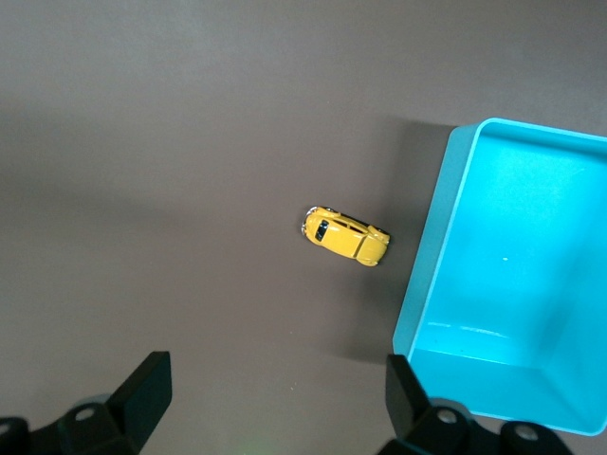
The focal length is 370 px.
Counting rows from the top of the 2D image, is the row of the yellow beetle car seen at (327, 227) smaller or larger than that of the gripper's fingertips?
smaller

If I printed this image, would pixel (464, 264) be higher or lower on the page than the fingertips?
higher

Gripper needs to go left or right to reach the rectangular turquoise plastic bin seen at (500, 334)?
right

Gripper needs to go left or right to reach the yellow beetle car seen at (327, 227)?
right

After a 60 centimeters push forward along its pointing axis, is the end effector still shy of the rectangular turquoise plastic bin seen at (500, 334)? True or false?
false

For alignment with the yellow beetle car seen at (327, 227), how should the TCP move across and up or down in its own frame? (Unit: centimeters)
4.0 centimeters right, then 2.9 centimeters up

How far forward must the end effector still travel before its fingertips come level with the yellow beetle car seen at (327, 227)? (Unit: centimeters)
28.2 centimeters

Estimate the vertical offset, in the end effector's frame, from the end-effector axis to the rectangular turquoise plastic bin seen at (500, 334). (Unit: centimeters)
12.1 centimeters down

